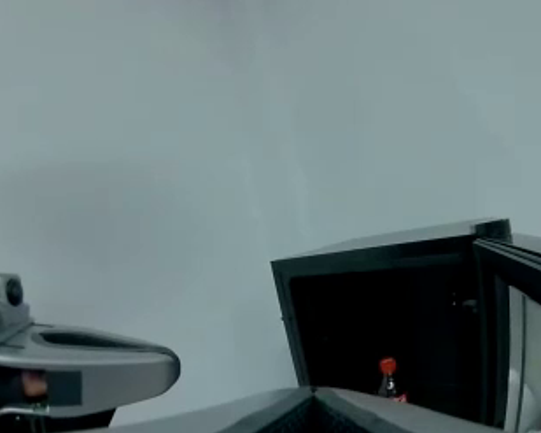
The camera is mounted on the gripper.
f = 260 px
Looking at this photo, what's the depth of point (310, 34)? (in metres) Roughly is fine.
Around 0.80 metres.
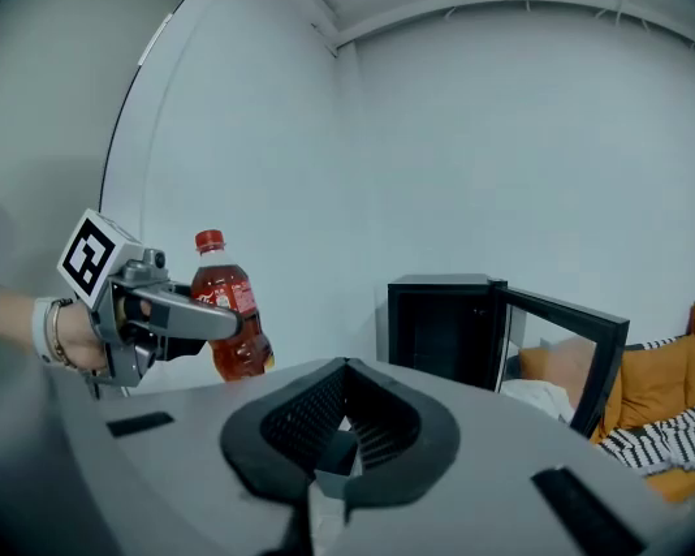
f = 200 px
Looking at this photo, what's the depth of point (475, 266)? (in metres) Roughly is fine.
Around 0.82 metres.
